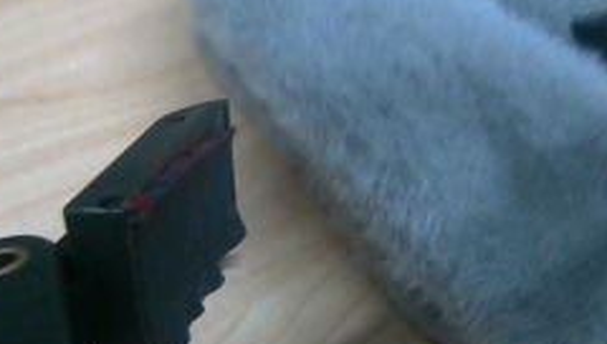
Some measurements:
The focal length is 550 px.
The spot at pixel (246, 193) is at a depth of 0.17 meters.
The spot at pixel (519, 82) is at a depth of 0.12 meters.
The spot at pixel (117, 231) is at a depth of 0.07 meters.
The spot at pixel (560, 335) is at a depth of 0.12 meters.
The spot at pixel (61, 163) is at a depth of 0.17 meters.
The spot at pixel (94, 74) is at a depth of 0.18 meters.
